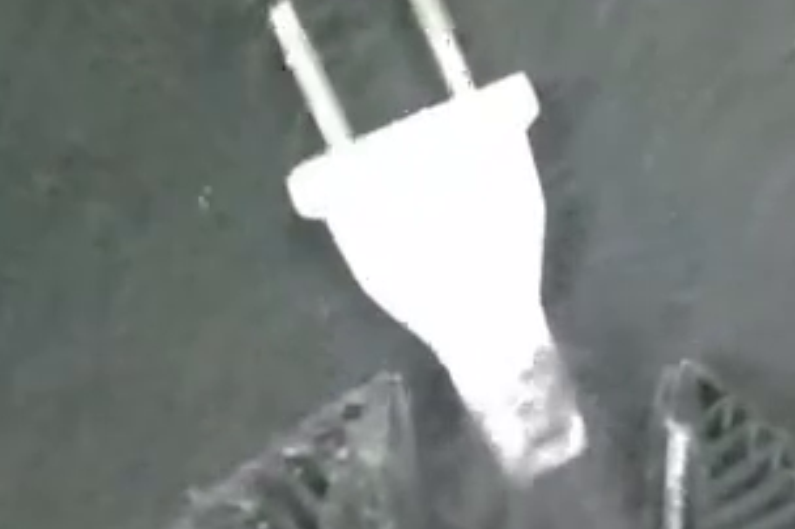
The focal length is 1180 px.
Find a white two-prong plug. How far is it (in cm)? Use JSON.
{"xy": [432, 202], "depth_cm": 12.1}
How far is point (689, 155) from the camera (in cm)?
12.6
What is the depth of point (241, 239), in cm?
12.3
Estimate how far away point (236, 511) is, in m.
0.10
